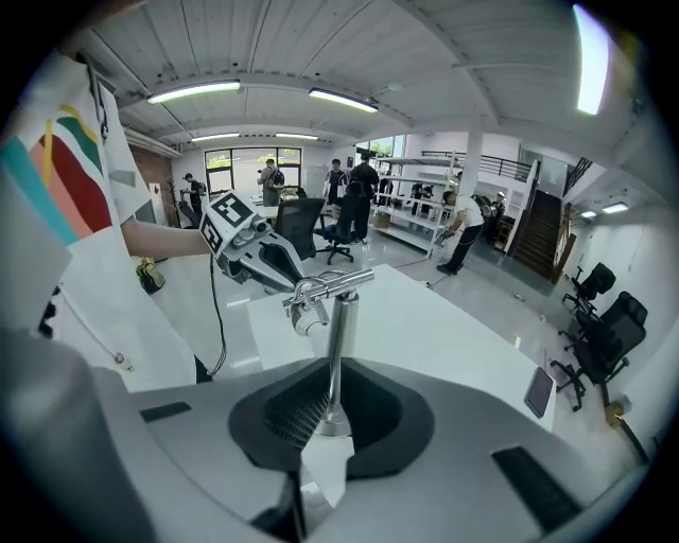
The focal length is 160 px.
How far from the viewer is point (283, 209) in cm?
110.8

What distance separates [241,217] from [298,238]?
49.36 inches

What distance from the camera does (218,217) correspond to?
0.19m

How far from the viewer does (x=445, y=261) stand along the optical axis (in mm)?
2871

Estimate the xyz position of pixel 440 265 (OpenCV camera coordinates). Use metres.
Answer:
(1.863, -0.223, 2.577)

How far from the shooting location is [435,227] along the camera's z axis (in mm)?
2583

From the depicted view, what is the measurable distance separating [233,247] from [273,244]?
0.223 ft

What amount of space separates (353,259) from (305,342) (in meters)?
2.33

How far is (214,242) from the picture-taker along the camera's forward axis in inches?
8.29

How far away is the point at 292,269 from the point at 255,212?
11.5cm

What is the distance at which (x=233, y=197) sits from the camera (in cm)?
21.7

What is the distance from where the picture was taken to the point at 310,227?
57.90 inches

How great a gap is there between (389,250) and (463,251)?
4.391ft

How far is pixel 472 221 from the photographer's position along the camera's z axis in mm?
1921

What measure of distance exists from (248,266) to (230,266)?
1.24 inches

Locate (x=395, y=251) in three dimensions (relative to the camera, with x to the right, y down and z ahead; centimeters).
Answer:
(116.4, -52.1, 306.0)

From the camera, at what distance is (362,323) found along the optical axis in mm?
455

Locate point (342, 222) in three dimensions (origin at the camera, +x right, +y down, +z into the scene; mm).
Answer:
(77, -770, 2139)
